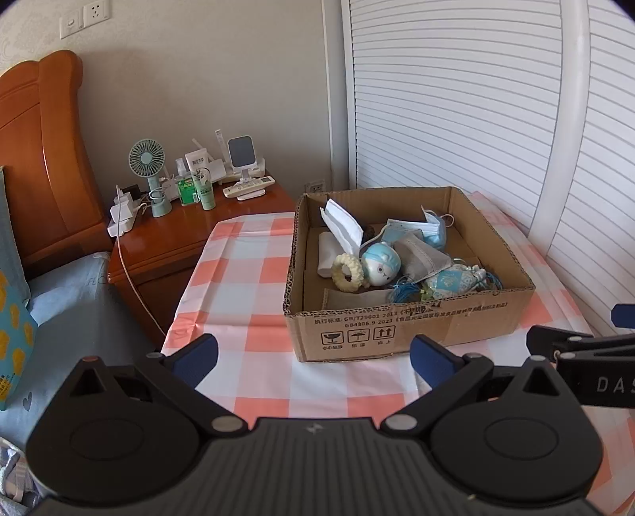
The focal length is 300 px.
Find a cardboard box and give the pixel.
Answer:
[409,330]

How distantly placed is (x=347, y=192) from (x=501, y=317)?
28.9 cm

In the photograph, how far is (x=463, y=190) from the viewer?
62.0 cm

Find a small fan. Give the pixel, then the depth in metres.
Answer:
(148, 167), 0.659 metres

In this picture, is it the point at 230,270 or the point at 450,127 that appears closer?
the point at 230,270

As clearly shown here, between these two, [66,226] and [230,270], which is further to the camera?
[66,226]

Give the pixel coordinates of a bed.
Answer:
[60,302]

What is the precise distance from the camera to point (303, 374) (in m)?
0.29

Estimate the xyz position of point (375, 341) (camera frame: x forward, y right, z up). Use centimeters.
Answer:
(27.7, 6.0, -7.3)

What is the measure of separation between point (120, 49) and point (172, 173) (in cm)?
47.5

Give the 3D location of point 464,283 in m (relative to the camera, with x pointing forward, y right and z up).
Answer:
(0.310, 0.173, -0.019)

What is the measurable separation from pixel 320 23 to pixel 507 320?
3.363 ft

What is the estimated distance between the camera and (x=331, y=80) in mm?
884

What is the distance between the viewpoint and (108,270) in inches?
21.97

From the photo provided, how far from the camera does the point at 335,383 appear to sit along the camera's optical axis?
0.28m

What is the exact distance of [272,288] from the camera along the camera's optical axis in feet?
1.30

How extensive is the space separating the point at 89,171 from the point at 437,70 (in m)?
0.93

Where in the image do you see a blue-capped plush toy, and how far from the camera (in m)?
(382, 266), 0.327 m

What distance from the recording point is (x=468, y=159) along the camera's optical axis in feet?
1.88

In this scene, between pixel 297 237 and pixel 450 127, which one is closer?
pixel 297 237

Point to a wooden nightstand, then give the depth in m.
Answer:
[171, 242], 0.618 m

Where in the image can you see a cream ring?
[347, 272]

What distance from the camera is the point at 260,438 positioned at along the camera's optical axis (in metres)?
0.06
